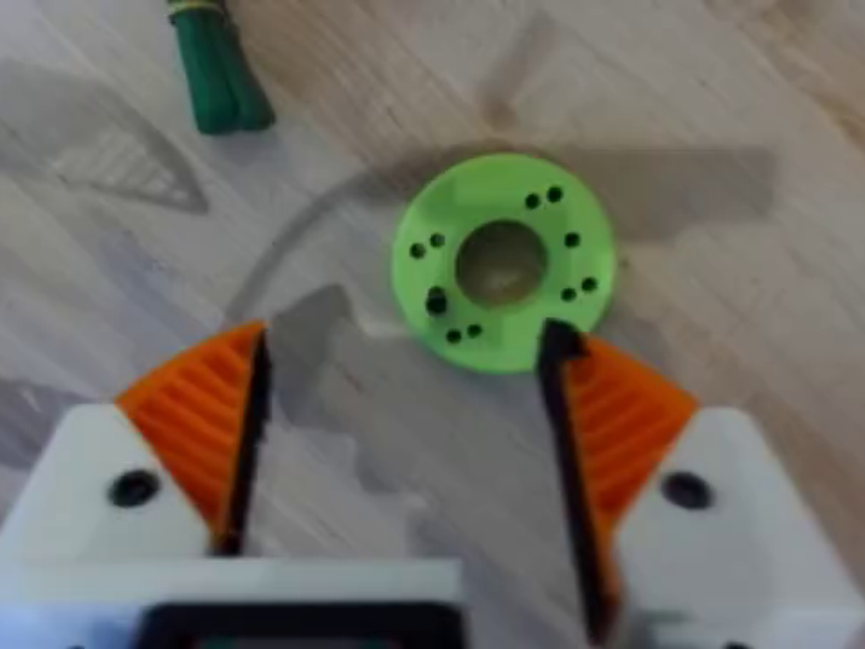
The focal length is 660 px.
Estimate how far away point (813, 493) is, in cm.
28.9
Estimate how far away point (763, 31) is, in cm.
25.4
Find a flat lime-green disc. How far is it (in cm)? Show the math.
Location: (512, 334)
Opposite edges: (407, 325), (596, 199)
Span in pixels = sqrt((596 - 407)^2 + (325 - 199)^2) = 227 px
Real span ≈ 8.8 cm
Distance = focal length * real span / span in pixels = 660 * 8.8 / 227 = 25.6 cm
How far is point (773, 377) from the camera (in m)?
0.280
